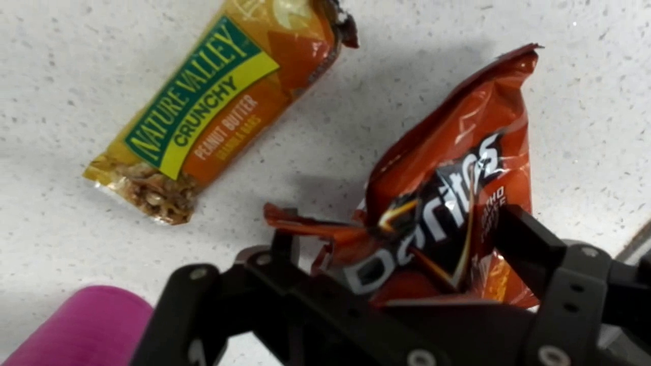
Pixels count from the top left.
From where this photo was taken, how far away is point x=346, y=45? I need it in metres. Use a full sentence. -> From the viewpoint of this photo, point x=346, y=45 is 0.145 metres away.
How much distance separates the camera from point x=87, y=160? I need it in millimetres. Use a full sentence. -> Relative to the camera, point x=87, y=160 sits at a depth of 181 millimetres.
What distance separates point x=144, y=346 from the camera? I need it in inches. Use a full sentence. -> The camera sees point x=144, y=346 at a depth of 3.3 inches.
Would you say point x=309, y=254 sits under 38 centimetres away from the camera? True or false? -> True
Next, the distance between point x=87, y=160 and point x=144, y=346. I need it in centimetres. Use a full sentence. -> Measured in 3D, the distance from point x=87, y=160 to point x=144, y=346 is 13.3 centimetres.
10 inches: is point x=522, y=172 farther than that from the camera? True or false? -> False
